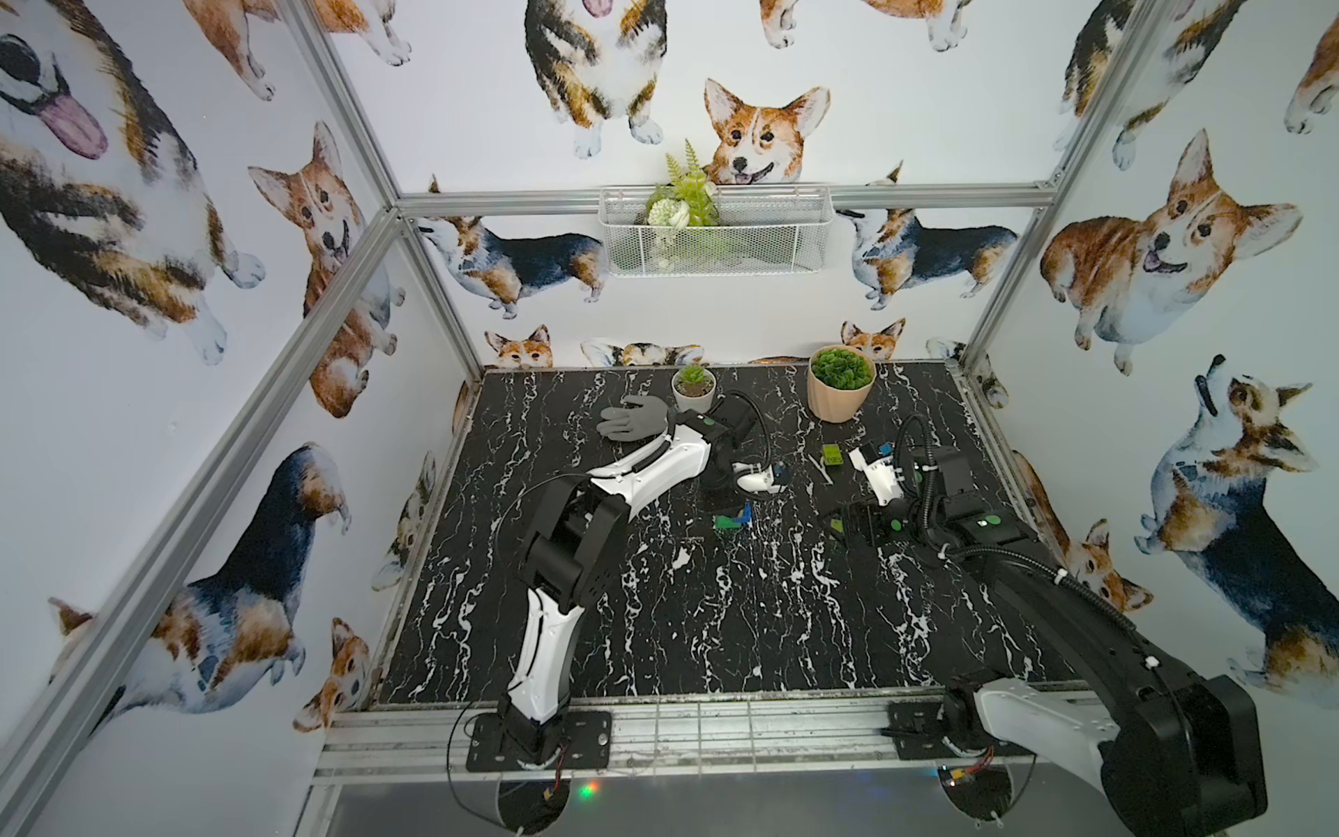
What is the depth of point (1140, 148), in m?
0.81
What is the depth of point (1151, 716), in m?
0.40
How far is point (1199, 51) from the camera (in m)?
0.71
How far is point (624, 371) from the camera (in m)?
1.25
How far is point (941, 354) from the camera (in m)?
1.28
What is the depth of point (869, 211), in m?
1.00
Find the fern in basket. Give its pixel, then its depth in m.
(684, 213), 0.834 m
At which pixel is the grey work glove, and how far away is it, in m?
(642, 416), 1.123 m
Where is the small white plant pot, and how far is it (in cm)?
(693, 387), 109.5 cm
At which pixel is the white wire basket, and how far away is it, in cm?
(761, 227), 86.0 cm
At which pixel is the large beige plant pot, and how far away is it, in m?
(841, 377), 1.067 m
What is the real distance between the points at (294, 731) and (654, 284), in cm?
93.2
